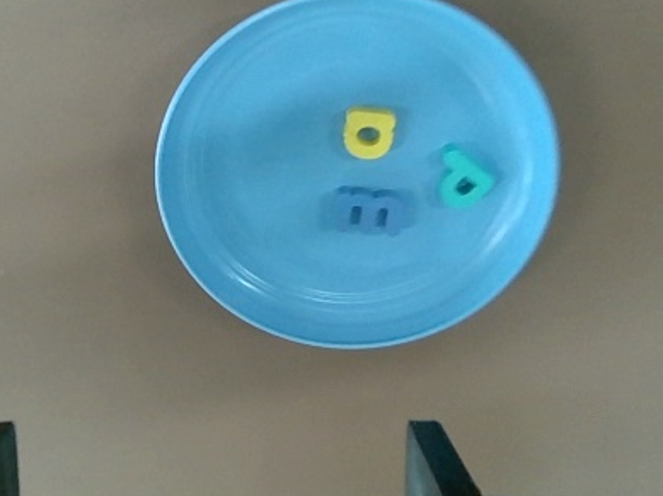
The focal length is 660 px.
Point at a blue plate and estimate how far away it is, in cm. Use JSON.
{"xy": [350, 230], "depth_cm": 35.7}
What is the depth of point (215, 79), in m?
0.317
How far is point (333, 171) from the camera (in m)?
0.343
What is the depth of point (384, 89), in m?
0.323
